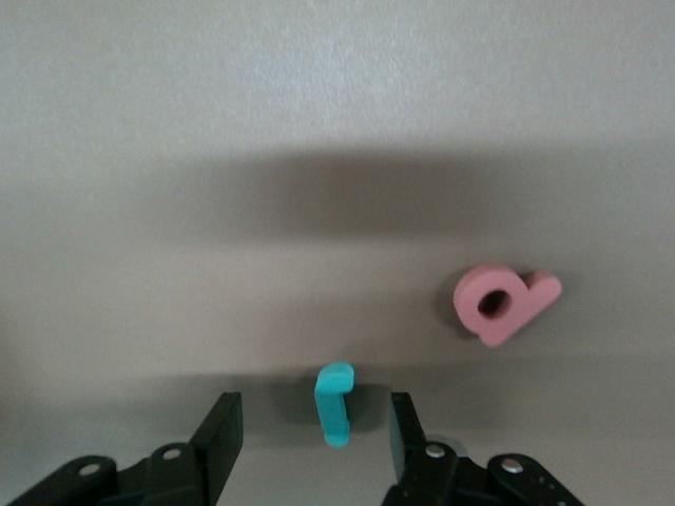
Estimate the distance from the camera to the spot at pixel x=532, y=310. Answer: 13.9 cm
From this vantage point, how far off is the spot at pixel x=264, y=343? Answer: 15.5 cm
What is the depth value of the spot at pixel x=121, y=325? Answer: 15.6 cm
